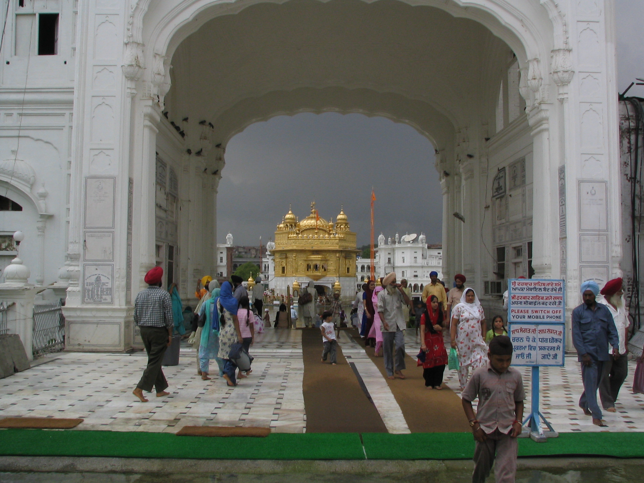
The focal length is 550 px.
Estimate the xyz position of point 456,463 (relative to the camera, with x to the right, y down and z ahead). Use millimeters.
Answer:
(1059, 1747, 4352)

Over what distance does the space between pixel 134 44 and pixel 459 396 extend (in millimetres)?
8502

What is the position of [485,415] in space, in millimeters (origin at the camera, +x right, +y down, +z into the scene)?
(1036, 1106, 3510)

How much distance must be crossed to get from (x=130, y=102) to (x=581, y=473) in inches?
371

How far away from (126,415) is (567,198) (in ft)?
27.0

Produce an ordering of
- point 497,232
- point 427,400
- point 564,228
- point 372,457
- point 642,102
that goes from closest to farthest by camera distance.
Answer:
point 372,457, point 427,400, point 564,228, point 642,102, point 497,232

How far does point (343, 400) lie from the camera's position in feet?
20.9

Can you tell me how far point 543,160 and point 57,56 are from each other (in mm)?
10954

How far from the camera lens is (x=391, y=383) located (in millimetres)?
7398

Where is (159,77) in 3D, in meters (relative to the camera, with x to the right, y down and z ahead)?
(-3.17, -3.20, 10.80)

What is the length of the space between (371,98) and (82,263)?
1275 centimetres

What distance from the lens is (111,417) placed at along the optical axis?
551 centimetres

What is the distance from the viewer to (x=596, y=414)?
17.4ft

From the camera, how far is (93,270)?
10.0 metres

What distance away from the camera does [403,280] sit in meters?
10.5

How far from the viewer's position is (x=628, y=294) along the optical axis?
11555mm

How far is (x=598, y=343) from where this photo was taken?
557 centimetres

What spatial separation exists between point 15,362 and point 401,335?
215 inches

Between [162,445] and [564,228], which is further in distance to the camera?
[564,228]

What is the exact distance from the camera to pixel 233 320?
716 cm

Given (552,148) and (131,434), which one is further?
(552,148)

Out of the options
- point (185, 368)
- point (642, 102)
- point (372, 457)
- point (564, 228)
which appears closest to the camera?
point (372, 457)

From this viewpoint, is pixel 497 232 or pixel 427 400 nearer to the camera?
pixel 427 400
